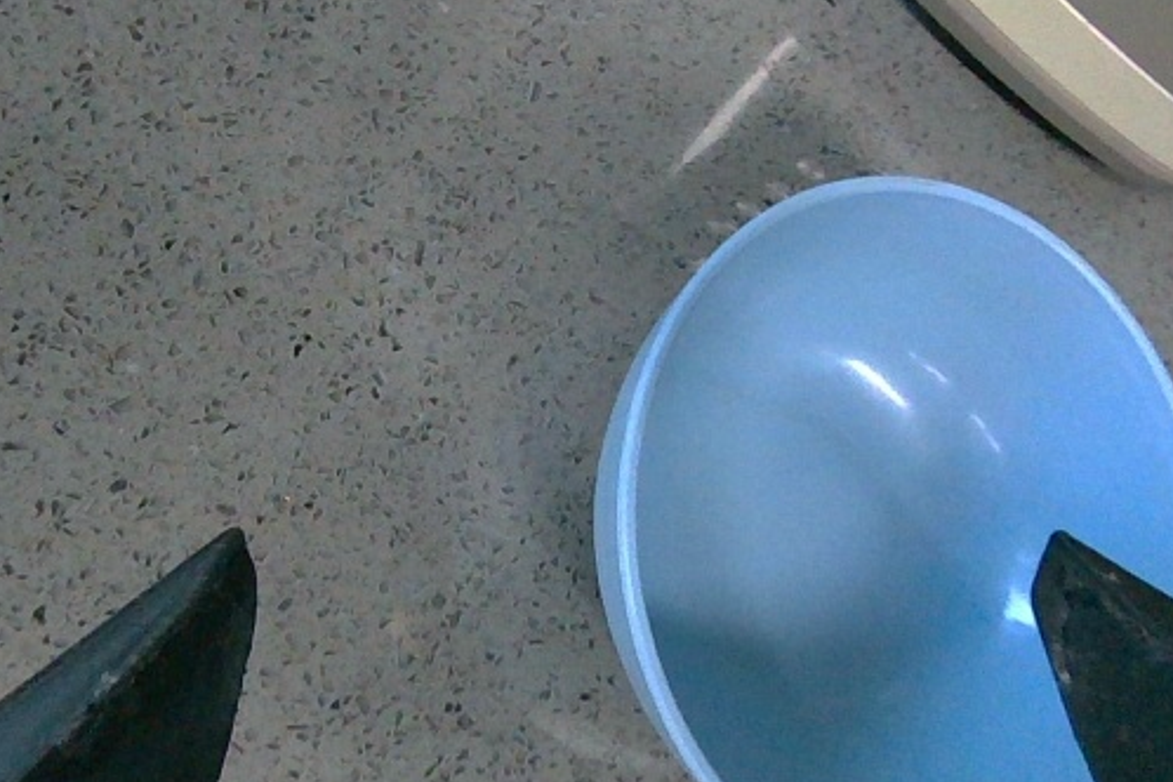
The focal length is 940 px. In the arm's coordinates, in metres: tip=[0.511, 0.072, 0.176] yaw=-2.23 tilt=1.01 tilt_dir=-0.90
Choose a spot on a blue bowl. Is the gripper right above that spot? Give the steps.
Blue bowl: at (905, 542)
Where the gripper would land: (404, 673)
Gap right in the picture ≈ 0.107 m
Gap up in the picture ≈ 0.031 m
Picture right, in the arm's axes = (cos(yaw), sin(yaw)) = (cos(-2.23), sin(-2.23)) = (-0.612, -0.790)
Picture up, in the arm's axes = (-sin(yaw), cos(yaw)) = (0.790, -0.612)
Move = gap right × picture right + gap up × picture up = 0.107 × (-0.612, -0.790) + 0.031 × (0.790, -0.612) = (-0.041, -0.104) m
Goal = tip + move = (0.511, 0.072) + (-0.041, -0.104) = (0.470, -0.032) m
Distance to move = √((-0.041)² + (-0.104)²) = 0.112 m
Lined up (within 0.02 m)? 0.112 ≥ 0.02, so no
